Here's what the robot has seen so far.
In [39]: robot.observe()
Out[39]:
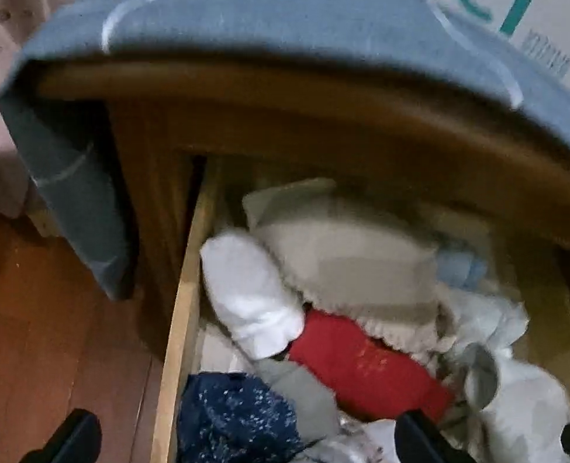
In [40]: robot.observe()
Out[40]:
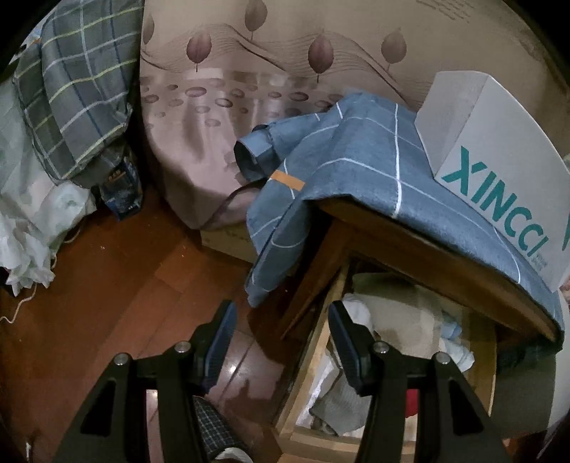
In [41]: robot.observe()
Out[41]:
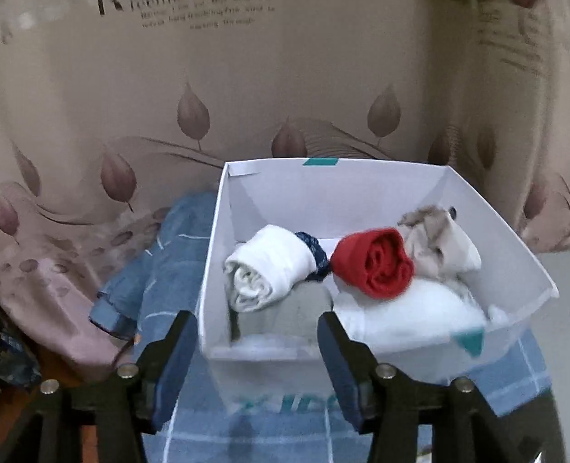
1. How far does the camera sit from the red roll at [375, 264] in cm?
Somewhere near 21.9 cm.
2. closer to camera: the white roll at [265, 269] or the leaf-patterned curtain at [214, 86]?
It's the white roll.
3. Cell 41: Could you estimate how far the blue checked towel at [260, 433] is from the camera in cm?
Close to 18.1 cm.
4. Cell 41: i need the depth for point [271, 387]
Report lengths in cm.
Maybe 16.1 cm.
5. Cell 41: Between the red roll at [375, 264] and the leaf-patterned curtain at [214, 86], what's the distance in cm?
Somewhere around 33.0 cm.
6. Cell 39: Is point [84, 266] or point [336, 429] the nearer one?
Point [336, 429] is in front.
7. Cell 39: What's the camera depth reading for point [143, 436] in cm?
The depth is 41.9 cm.
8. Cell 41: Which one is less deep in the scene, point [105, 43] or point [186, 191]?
That's point [105, 43].
